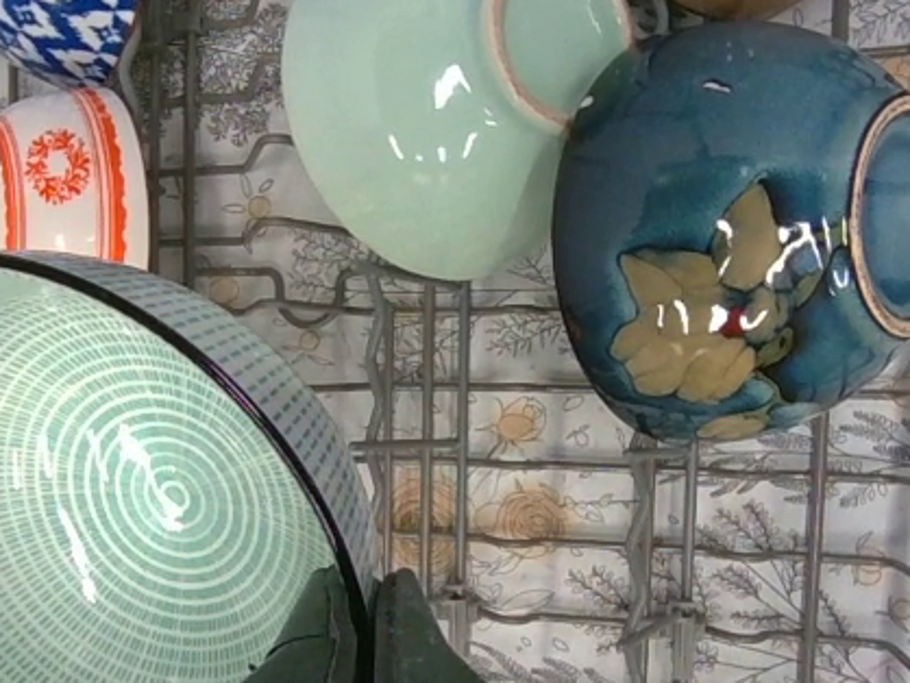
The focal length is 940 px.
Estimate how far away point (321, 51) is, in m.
0.275
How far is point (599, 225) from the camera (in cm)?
24.6
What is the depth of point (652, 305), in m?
0.242
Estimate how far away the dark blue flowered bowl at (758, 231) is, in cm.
24.8
